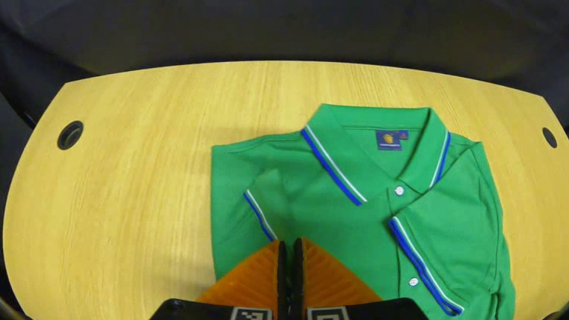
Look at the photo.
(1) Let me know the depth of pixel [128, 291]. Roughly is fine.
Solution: Maybe 16cm.
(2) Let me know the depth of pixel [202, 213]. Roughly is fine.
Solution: Maybe 21cm.
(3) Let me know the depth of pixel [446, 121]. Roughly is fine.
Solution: Maybe 26cm.
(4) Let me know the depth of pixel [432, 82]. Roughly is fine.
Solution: Maybe 29cm.
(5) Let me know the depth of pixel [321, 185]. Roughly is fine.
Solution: Maybe 22cm.
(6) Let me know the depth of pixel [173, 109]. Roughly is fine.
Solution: Maybe 27cm.
